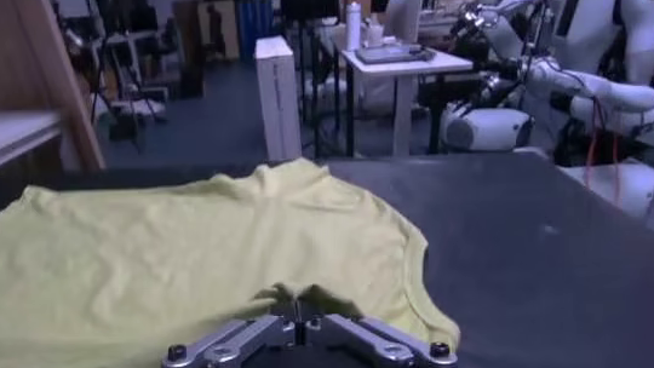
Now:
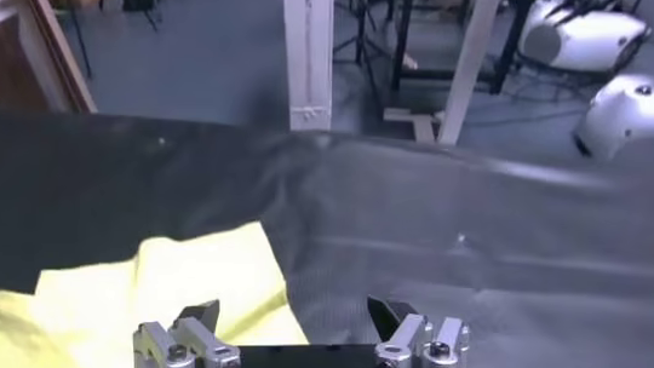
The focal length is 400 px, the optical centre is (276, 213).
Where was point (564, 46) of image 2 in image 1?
[476, 133]
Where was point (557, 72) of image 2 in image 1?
[476, 153]
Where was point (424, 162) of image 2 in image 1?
[366, 163]
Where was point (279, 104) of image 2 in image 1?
hidden
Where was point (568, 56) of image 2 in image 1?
[481, 140]
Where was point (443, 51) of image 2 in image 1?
[384, 147]
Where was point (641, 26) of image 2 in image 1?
[525, 115]
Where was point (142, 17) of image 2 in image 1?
[128, 142]
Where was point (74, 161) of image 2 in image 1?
[163, 185]
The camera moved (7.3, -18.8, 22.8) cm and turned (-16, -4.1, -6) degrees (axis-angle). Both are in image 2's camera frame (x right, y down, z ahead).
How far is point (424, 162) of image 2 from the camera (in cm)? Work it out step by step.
In image 1: (366, 163)
Lens distortion: small
With the camera's turn undone = (366, 163) rotated by (16, 4.1, 6) degrees = (416, 53)
Shift in y = 53 - 162 = -109 px
Pixels from centre = 53 - 213 = -160 px
Depth = (focal length × move down - pixels from centre × move ahead) / shift = (400 × (-18.8) - (-160) × 22.8) / (-109) = (-7520 - (-3648)) / (-109) = -3872 / (-109) = 35.5 cm
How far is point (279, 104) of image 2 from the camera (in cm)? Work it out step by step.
In image 1: hidden, so can't triangulate
Estimated depth ≈ 209.9 cm
